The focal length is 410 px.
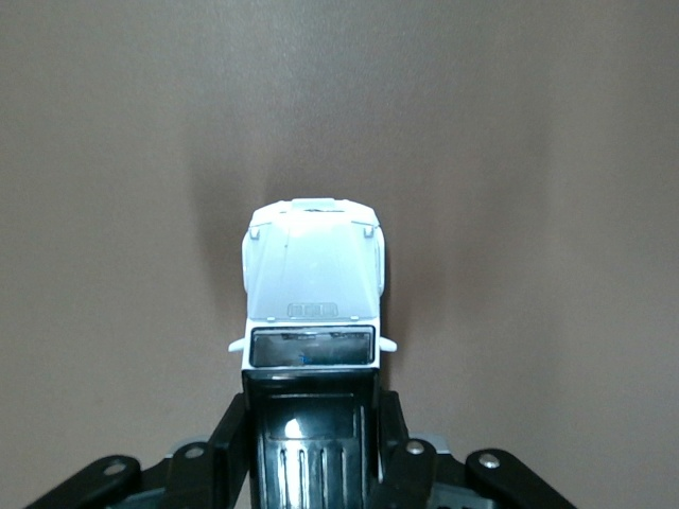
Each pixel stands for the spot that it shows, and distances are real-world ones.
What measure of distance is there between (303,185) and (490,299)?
90 millimetres

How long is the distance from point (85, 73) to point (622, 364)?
25.0cm

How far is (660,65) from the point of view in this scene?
0.155 meters

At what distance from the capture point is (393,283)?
17.0 centimetres

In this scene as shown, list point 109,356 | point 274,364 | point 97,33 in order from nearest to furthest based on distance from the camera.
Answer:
1. point 274,364
2. point 97,33
3. point 109,356

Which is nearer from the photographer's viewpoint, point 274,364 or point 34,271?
point 274,364

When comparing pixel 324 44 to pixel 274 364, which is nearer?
pixel 274 364

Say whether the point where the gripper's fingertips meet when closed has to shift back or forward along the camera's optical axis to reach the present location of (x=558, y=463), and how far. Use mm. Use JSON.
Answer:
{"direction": "forward", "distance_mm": 21}

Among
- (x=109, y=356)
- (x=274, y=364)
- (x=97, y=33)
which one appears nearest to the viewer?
(x=274, y=364)

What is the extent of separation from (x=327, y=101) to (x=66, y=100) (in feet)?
0.330

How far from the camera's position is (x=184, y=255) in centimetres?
16.8

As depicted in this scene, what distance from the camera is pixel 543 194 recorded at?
16.4cm

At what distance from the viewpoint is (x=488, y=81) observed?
15.6 cm

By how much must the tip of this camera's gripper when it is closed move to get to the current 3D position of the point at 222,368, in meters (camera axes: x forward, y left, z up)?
(0.013, 0.042, 0.015)

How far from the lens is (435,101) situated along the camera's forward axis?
0.158 m

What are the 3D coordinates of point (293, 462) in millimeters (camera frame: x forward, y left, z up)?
(128, 15, -64)

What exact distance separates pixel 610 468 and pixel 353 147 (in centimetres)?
18.4

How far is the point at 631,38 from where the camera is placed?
15.4 centimetres

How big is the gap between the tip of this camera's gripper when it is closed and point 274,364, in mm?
47

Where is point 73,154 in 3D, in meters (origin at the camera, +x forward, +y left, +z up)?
(0.161, 0.106, 0.041)

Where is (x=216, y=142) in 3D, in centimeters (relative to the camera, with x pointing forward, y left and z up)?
(16.0, 4.9, 4.5)

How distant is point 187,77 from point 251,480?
0.477ft

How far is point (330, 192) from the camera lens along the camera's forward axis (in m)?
0.164

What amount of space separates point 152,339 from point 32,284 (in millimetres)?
54

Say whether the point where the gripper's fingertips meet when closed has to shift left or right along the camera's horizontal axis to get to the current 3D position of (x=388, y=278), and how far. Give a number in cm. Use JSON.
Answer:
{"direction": "right", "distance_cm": 2.9}

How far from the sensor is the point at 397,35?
15.3 centimetres
